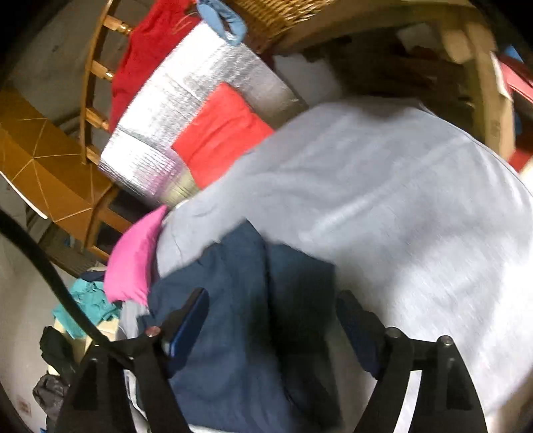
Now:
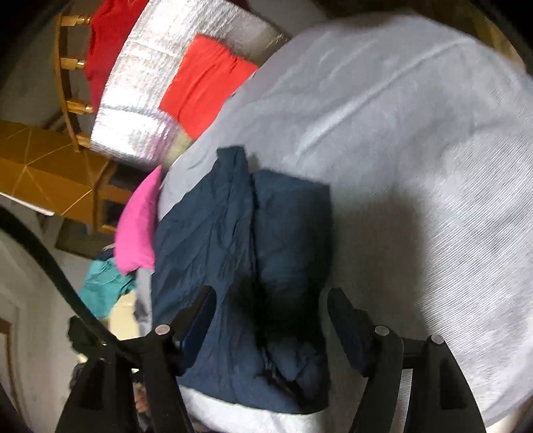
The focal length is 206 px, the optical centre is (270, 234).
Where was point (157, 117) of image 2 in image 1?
[167, 155]
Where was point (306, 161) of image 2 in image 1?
[320, 243]
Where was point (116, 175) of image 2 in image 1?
[117, 200]
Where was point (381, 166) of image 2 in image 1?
[383, 257]
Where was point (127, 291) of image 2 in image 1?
[110, 318]
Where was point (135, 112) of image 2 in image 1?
[148, 143]
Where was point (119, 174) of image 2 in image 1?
[119, 200]
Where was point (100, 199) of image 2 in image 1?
[97, 219]
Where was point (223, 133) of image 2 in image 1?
[236, 193]
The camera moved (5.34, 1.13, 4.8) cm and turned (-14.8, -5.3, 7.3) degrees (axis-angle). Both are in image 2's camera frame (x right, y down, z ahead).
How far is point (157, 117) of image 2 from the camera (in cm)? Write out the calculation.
Same point in image 1: (167, 155)
Lens distortion: too large to triangulate
Depth by eye ≈ 78.3 cm
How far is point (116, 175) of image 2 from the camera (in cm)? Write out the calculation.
Same point in image 1: (117, 200)
Lens distortion: too large to triangulate
Depth by eye ≈ 89.6 cm
